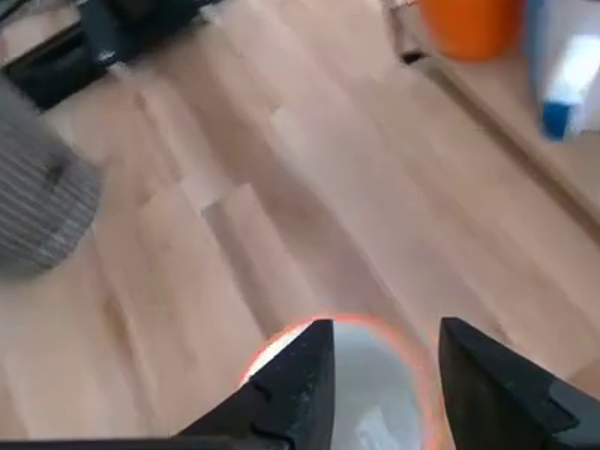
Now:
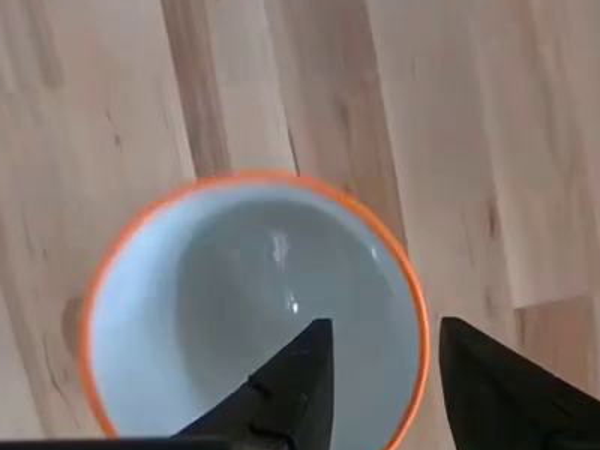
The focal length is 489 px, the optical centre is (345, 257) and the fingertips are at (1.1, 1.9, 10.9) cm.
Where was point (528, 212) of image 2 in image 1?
[520, 314]
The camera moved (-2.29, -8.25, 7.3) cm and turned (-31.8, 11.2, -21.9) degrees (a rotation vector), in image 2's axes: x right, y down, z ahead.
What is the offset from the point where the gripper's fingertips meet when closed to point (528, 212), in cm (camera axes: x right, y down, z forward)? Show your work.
In image 1: (520, 314)
Lens distortion: small
Corrected for the turn = (520, 314) rotated by (31.8, -11.2, 21.9) degrees = (444, 85)
Disparity in y = 85 - 212 = -127 px
Pixels from centre = 85 - 257 = -172 px
Depth = (focal length · move down - pixels from centre · move ahead) / disparity = (489 · (-8.25) - (-172) · 7.3) / (-127) = (-4034.25 - (-1255.6)) / (-127) = -2778.65 / (-127) = 21.9 cm
Right of the camera = (x - centre x) · depth / focal length = (528 - 345) · 21.9 / 489 = 8.2 cm
Down from the camera = (y - centre y) · depth / focal length = (212 - 257) · 21.9 / 489 = -2.0 cm
Offset = (right, down, depth) - fingertips = (8.2, -2.0, 21.9) - (1.1, 1.9, 10.9) = (7.1, -3.9, 11.0) cm
Would closing now pinch that exact spot? no
